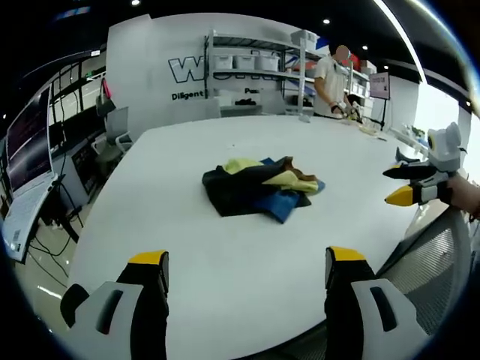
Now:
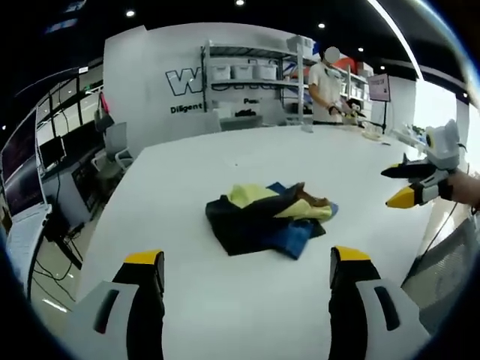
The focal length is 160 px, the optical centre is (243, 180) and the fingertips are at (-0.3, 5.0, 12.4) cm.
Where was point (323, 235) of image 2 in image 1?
[308, 206]
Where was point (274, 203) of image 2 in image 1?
[263, 172]
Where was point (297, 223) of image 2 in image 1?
[284, 192]
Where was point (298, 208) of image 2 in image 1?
[285, 178]
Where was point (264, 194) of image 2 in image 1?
[254, 164]
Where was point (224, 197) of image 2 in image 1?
[220, 167]
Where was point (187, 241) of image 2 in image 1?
[183, 206]
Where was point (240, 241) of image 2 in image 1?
[231, 203]
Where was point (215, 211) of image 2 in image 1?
[210, 178]
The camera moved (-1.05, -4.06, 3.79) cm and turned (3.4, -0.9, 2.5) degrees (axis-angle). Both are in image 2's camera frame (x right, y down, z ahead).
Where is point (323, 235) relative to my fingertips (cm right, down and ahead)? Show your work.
Same point in image 1: (308, 206)
Lens distortion: too large to triangulate
Depth by eye ≈ 27.6 cm
Right of the camera ≈ 15.9 cm
Down from the camera ≈ 10.9 cm
From the fingertips = (right, down, depth) − fingertips = (15.9, 10.9, 27.6) − (-0.3, 5.0, 12.4) = (16.2, 5.9, 15.2) cm
Would closing now pinch that exact spot? no
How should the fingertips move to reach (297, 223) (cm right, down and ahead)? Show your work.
Same point in image 1: (284, 192)
Lens distortion: too large to triangulate
Depth by eye ≈ 28.7 cm
Right of the camera ≈ 10.3 cm
Down from the camera ≈ 8.3 cm
From the fingertips = (right, down, depth) − fingertips = (10.3, 8.3, 28.7) − (-0.3, 5.0, 12.4) = (10.6, 3.3, 16.3) cm
Would closing now pinch that exact spot? no
